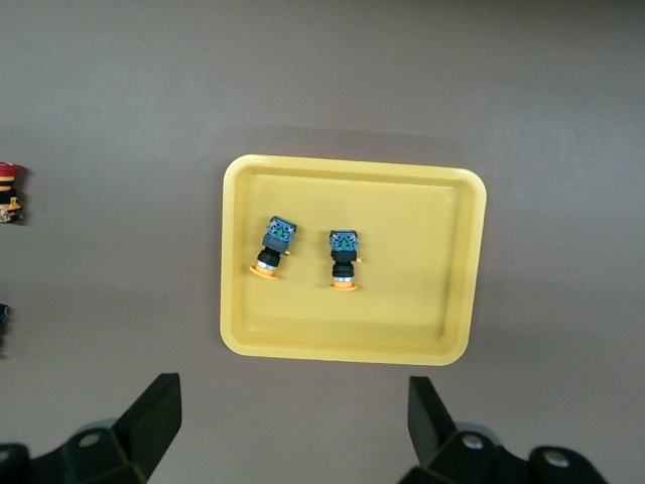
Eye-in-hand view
Measured from the fingertips, the yellow tray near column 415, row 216 is 16 in away.
